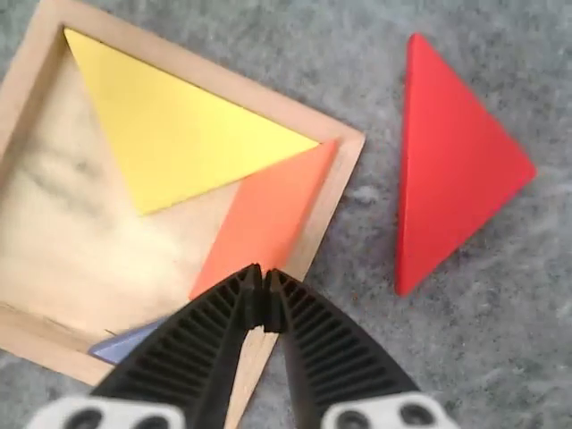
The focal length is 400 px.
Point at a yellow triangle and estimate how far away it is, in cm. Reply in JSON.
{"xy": [181, 142], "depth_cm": 14.4}
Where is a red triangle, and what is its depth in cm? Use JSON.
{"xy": [463, 167], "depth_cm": 14.9}
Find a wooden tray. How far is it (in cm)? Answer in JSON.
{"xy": [90, 268], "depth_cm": 15.1}
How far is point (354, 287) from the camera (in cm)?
15.6
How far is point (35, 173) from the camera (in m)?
0.149
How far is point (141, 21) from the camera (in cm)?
15.2
